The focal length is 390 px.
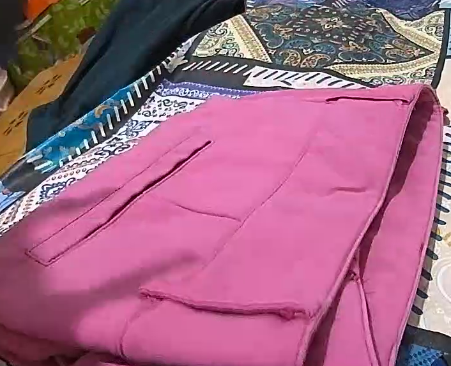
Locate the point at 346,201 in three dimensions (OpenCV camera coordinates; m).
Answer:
(0.043, 0.006, 0.136)

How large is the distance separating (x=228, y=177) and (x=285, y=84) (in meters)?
0.189

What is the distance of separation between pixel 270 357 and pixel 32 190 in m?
0.268

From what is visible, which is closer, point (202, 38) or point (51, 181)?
point (51, 181)

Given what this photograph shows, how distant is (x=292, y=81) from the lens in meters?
0.329

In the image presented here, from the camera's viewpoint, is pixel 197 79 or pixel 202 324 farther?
pixel 197 79

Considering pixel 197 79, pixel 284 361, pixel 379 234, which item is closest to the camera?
pixel 284 361

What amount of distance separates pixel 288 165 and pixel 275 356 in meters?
0.094

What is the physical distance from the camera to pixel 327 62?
1.109 feet

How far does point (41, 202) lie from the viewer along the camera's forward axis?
26.2 centimetres

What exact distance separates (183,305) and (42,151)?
286 mm

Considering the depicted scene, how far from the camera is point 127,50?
46.1 centimetres

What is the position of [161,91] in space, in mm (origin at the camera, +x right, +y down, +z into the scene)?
(-64, -91, 379)

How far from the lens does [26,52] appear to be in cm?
162.2

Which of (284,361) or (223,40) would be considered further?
(223,40)

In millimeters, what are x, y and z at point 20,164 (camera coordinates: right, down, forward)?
(-186, -24, 324)

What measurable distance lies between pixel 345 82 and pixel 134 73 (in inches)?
8.09

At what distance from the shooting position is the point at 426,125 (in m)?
0.185

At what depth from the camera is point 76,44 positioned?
1.532 meters

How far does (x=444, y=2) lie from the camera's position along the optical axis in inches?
15.35

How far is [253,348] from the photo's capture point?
84mm

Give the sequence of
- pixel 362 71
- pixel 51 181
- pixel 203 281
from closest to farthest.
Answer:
pixel 203 281 < pixel 51 181 < pixel 362 71

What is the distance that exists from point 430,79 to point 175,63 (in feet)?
0.793
